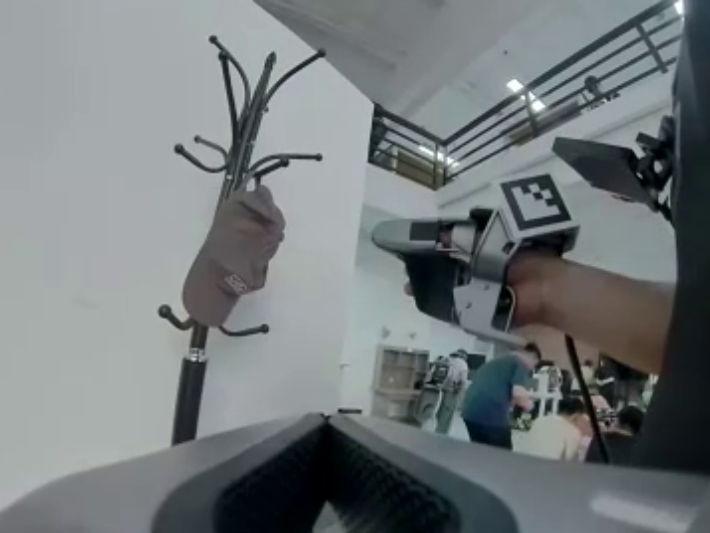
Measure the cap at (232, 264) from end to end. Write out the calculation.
True span ≈ 26.9 cm
Endpoints: (204, 323), (267, 192)
Span in the image = √((267 - 204)² + (323 - 192)²) = 145 px
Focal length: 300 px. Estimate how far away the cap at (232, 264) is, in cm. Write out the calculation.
Depth = focal length × true span / span in the image = 300 × 26.9 / 145 = 55.7 cm
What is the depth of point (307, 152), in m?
1.040
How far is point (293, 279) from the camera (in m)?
0.928
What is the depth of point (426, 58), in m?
4.272
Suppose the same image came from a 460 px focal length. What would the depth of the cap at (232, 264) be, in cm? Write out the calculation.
Depth = focal length × true span / span in the image = 460 × 26.9 / 145 = 85.3 cm
